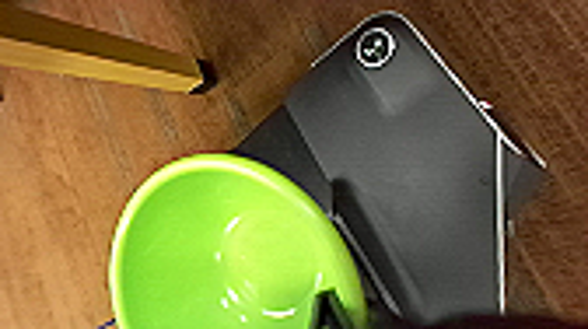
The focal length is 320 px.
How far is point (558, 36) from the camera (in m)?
0.551
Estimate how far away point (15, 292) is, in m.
1.982
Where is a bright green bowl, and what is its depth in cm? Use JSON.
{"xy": [229, 250], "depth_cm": 16.9}
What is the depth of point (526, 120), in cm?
58.5
